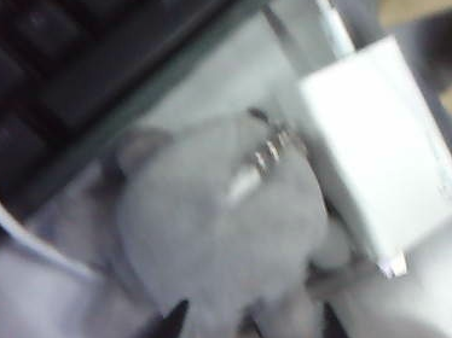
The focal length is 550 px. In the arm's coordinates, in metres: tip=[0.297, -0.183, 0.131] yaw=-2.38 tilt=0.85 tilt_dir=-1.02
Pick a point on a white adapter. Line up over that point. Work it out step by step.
White adapter: pixel (386, 168)
Where the gripper would land: (225, 297)
Offset right in the image ~ 0.054 m
Offset up in the image ~ 0.040 m
Image right, in the arm's axes = (cos(yaw), sin(yaw)) = (cos(-2.38), sin(-2.38)) = (-0.724, -0.690)
Image up, in the arm's axes = (-sin(yaw), cos(yaw)) = (0.690, -0.724)
Move = offset right * image right + offset up * image up = 0.054 * (-0.724, -0.690) + 0.040 * (0.690, -0.724) = (-0.011, -0.066) m
Target = tip + move = (0.297, -0.183) + (-0.011, -0.066) = (0.286, -0.249) m
Length of the move = sqrt((-0.011)**2 + (-0.066)**2) = 0.067 m
Already lined up (within 0.02 m)? 0.067 >= 0.02, so no
